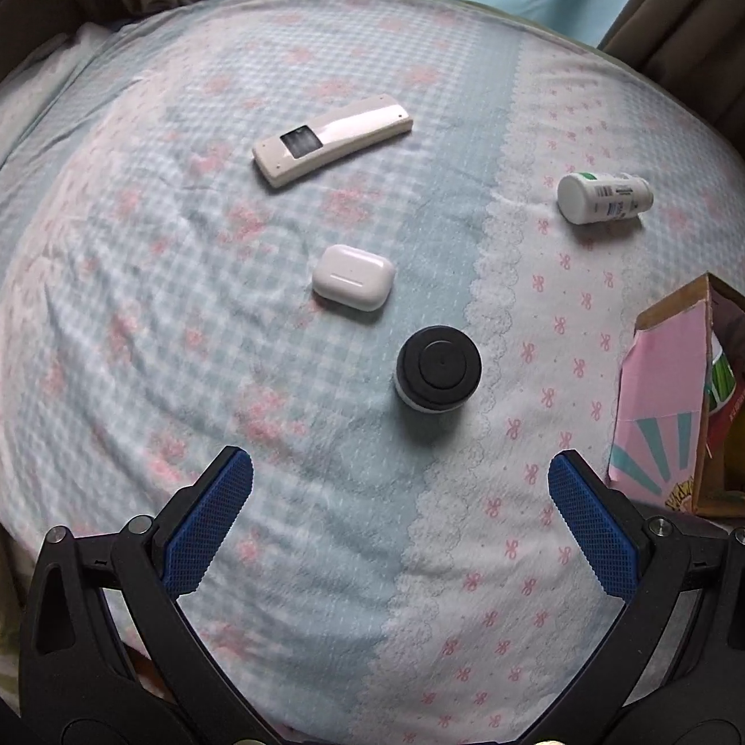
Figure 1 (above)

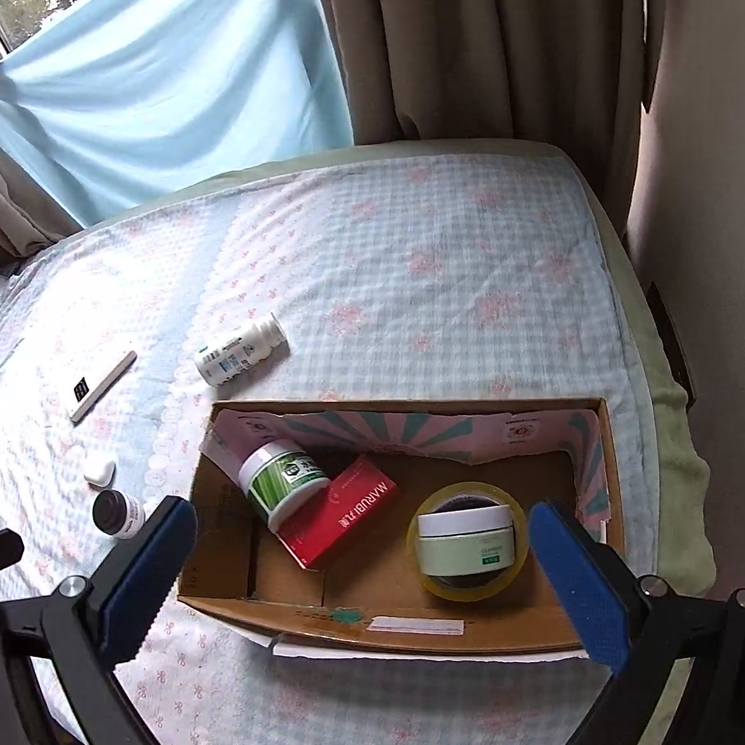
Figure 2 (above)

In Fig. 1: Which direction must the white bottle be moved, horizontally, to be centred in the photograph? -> Left
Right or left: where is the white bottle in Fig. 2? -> Left
